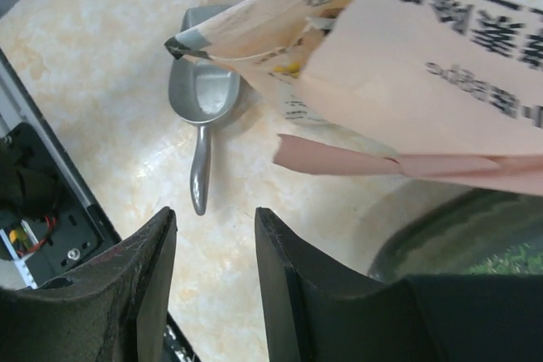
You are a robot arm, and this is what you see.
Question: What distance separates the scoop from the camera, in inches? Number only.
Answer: 17

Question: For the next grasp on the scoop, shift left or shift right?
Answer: left

